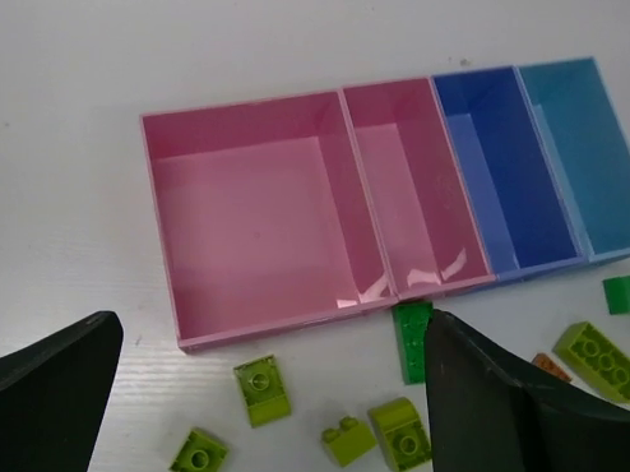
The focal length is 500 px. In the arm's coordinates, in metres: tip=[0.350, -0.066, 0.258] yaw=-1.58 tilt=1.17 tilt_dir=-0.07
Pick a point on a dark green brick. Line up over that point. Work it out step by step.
Dark green brick: pixel (413, 339)
Going straight down, the gripper lands at: (220, 380)
Error right in the picture ≈ 0.152 m
Error up in the picture ≈ 0.032 m
Picture right, in the arm's axes = (cos(yaw), sin(yaw)) = (cos(-1.58), sin(-1.58)) = (-0.009, -1.000)
Picture up, in the arm's axes = (-sin(yaw), cos(yaw)) = (1.000, -0.009)
Move = error right * picture right + error up * picture up = 0.152 * (-0.009, -1.000) + 0.032 * (1.000, -0.009) = (0.031, -0.152) m
New position = tip + move = (0.350, -0.066) + (0.031, -0.152) = (0.381, -0.218) m
Distance to move = sqrt(0.031^2 + (-0.152)^2) = 0.155 m
Lined up already (within 0.02 m)? 0.155 >= 0.02, so no
